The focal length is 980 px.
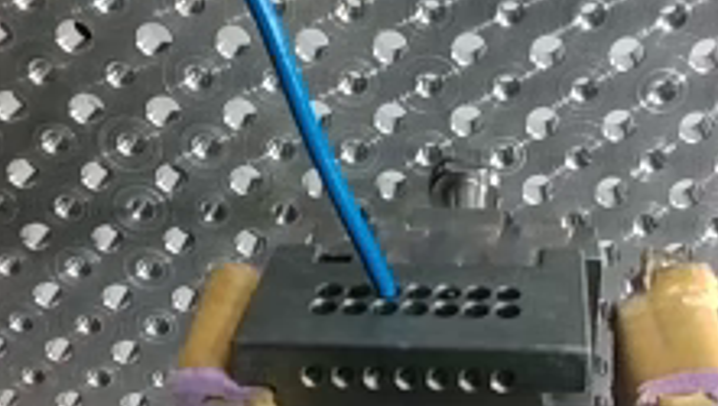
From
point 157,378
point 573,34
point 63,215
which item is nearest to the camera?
point 573,34

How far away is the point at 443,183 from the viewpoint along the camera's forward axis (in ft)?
0.854

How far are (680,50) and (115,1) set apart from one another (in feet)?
0.466

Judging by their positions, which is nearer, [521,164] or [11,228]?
[521,164]

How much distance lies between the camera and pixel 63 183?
27.7 centimetres

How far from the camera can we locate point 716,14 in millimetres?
233

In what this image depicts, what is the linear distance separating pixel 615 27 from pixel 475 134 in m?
0.046

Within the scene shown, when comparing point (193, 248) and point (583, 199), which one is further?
point (193, 248)

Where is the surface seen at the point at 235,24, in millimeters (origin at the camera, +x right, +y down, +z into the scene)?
(-31, -45, 248)

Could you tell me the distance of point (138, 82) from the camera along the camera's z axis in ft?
0.851

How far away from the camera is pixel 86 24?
9.95 inches

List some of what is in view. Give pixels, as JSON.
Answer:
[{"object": "black connector", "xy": [420, 329]}, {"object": "blue cable", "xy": [264, 17]}]

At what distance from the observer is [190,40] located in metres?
0.252

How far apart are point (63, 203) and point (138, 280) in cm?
3.1

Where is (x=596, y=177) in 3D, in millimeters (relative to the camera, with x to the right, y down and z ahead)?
(64, -7, 258)

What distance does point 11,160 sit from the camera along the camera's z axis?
0.903ft

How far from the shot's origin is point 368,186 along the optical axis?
0.267 metres

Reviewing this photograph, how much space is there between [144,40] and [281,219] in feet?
0.198
